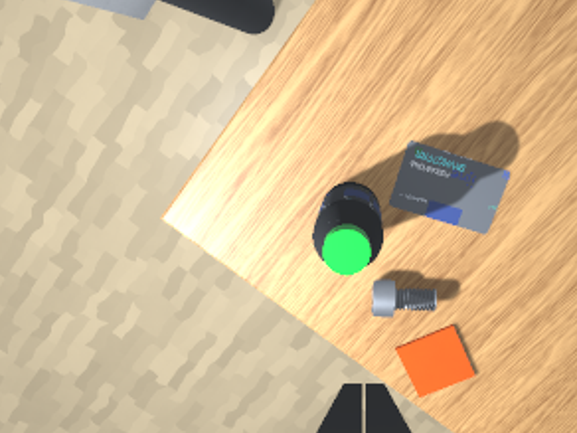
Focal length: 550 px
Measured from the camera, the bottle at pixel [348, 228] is 339 mm away.
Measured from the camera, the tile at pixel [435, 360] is 463 mm away.
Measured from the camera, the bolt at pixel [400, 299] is 436 mm away.
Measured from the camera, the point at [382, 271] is 456 mm away.
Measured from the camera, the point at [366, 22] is 414 mm away.
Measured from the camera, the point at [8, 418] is 1490 mm away.
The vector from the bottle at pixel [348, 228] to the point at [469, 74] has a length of 167 mm.
